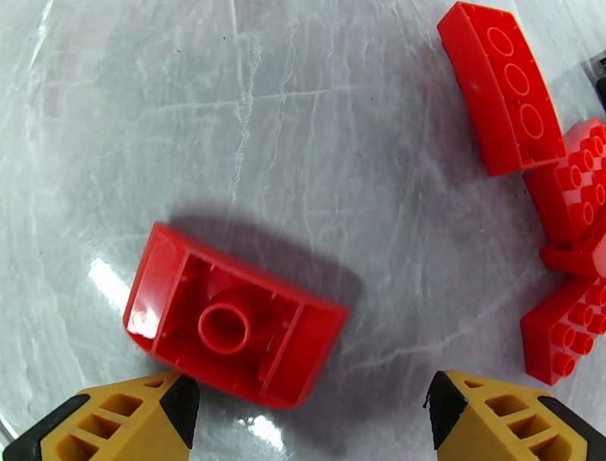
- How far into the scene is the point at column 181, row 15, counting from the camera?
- The point at column 181, row 15 sits about 3.6 in away.
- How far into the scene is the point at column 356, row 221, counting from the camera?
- The point at column 356, row 221 sits about 3.9 in away.
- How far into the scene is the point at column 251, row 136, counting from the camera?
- The point at column 251, row 136 sits about 3.8 in away.
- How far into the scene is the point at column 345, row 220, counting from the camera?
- The point at column 345, row 220 sits about 3.9 in away.
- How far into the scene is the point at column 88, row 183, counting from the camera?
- The point at column 88, row 183 sits about 3.5 in away.
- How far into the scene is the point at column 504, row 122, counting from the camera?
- The point at column 504, row 122 sits about 3.3 in away.
